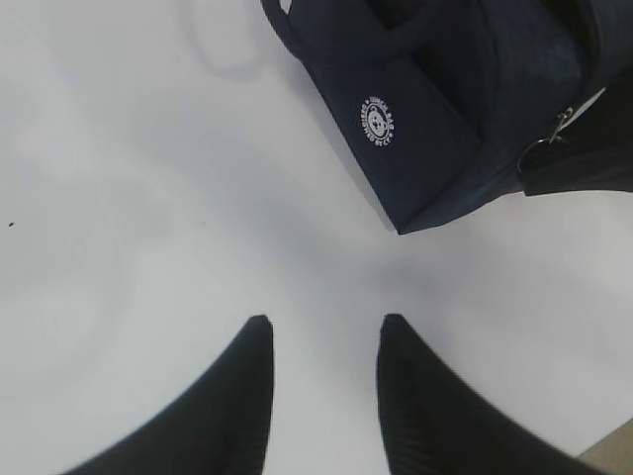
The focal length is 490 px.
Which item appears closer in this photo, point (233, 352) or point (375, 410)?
point (233, 352)

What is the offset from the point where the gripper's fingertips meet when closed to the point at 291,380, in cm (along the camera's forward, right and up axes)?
(20.9, -2.0, -7.2)

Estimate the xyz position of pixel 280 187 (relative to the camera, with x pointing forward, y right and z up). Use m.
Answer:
(0.384, -0.029, 0.027)

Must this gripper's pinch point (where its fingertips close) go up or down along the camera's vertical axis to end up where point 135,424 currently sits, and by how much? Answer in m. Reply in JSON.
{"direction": "down", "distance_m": 0.093}

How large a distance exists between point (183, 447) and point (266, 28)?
0.435 m

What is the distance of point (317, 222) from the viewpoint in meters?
0.375

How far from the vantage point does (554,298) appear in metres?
0.376

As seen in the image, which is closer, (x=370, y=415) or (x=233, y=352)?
(x=233, y=352)

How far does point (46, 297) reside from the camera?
336 mm

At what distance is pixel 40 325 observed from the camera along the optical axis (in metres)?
0.328

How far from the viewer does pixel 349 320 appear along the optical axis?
0.348 m

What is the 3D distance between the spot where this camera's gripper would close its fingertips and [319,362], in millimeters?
223

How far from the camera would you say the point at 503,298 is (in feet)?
1.219

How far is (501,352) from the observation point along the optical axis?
13.98 inches

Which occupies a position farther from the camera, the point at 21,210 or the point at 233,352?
the point at 21,210

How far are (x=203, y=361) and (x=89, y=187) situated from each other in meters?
0.159

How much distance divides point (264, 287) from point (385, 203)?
11.0cm

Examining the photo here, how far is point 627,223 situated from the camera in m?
0.406

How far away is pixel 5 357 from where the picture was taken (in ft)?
1.044

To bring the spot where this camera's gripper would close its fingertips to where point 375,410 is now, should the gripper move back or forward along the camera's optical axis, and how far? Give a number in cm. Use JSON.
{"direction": "forward", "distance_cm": 20.6}

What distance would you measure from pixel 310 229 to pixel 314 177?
4.5 cm

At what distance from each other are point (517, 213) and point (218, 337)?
25.7 centimetres

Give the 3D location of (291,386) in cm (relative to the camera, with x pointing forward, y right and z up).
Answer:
(32.7, -1.7, -11.1)

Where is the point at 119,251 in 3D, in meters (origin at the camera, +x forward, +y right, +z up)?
(0.352, -0.142, -0.022)

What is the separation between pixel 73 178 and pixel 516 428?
0.375m
